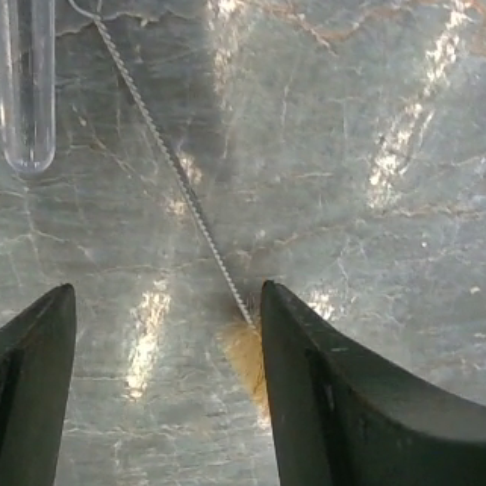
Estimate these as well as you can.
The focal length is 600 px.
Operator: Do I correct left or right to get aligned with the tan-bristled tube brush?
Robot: Right, that's it.
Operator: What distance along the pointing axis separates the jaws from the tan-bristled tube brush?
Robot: 1.4cm ahead.
